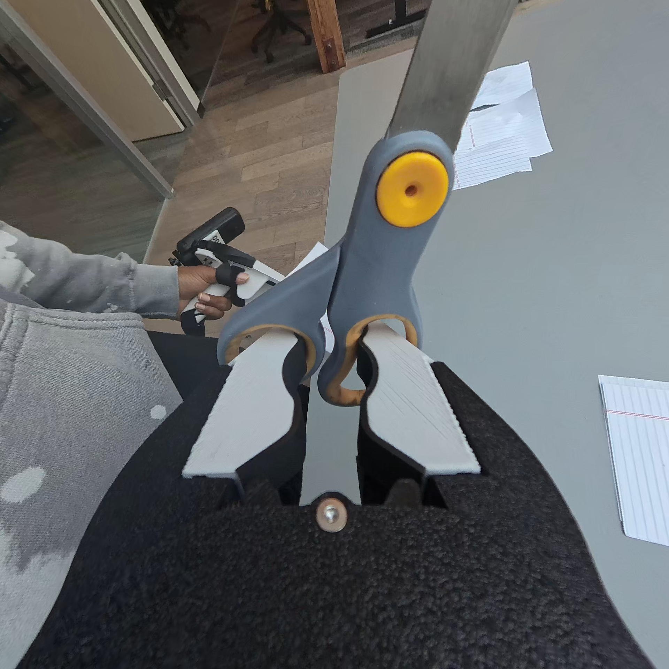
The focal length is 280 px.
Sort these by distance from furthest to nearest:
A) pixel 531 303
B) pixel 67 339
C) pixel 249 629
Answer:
pixel 531 303 > pixel 67 339 > pixel 249 629

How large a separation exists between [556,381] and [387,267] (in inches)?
12.02

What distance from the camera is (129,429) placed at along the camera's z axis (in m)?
0.19

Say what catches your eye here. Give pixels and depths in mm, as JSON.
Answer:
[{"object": "scissors", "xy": [380, 260], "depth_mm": 83}]

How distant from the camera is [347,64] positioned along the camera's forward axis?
7.325ft

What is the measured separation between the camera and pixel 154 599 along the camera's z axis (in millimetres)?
42

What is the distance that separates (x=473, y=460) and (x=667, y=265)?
0.43 metres

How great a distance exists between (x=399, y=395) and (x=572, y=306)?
1.136 feet

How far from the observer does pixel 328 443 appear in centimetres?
32.7

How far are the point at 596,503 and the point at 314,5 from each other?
293.4 cm

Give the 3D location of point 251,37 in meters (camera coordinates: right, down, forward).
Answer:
(-0.907, -3.243, 3.064)

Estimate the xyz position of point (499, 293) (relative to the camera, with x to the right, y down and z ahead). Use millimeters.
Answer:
(204, -51, 347)

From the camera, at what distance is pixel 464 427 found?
73 millimetres

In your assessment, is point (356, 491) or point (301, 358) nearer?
point (301, 358)

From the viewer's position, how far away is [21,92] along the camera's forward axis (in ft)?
11.31

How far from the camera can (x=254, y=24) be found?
3.20 meters

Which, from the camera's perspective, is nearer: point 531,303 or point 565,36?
point 531,303

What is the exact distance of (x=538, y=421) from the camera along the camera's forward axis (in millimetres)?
281
